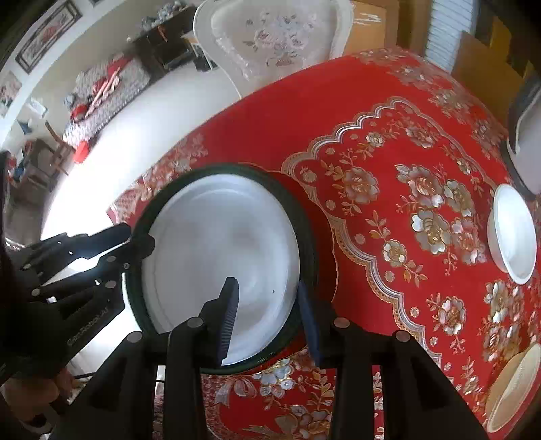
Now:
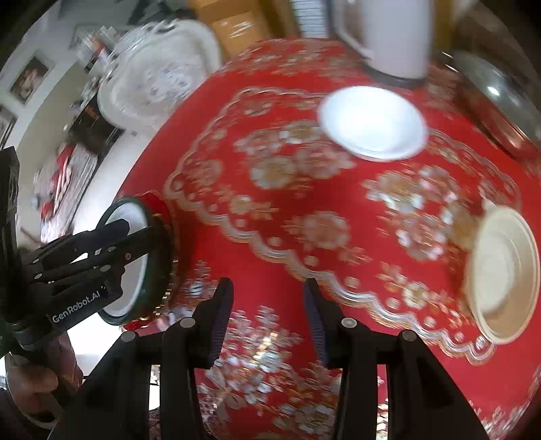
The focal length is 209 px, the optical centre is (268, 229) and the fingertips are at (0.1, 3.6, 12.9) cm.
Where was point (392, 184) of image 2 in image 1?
[498, 293]
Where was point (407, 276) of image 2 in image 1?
[474, 370]
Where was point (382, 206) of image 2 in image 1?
[487, 310]
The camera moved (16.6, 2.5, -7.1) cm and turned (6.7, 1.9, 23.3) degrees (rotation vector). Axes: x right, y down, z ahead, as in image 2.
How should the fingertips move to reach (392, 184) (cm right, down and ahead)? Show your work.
Match in image 1: (498, 293)
Lens distortion: too large to triangulate
Depth ≈ 21.0 cm
Right of the camera ≈ 14.6 cm
Down from the camera ≈ -5.3 cm
Offset = (right, down, depth) - fingertips = (14.6, -5.3, 21.0) - (0.1, 3.6, 12.9) = (14.5, -8.9, 8.1) cm
Is that point where the fingertips would close? no
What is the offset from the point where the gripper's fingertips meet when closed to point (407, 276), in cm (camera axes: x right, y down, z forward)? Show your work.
Match in image 1: (474, 370)
Lens distortion: too large to triangulate
Depth ≈ 17.7 cm
Right of the camera ≈ 14.4 cm
Down from the camera ≈ 4.8 cm
Offset = (right, down, depth) - fingertips = (14.4, 4.8, 17.7) - (0.1, 3.6, 12.9) = (14.3, 1.2, 4.8) cm
Is that point where the fingertips would close? no
